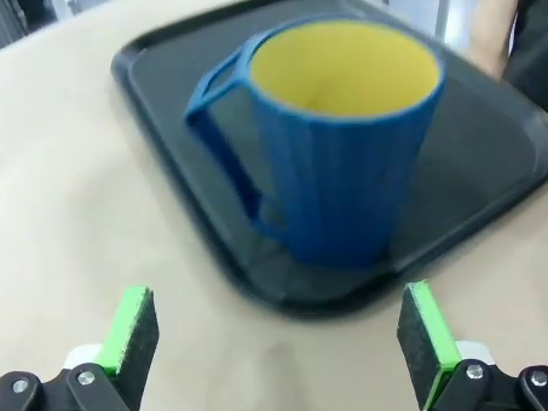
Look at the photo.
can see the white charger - No
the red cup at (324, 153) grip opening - Not in frame
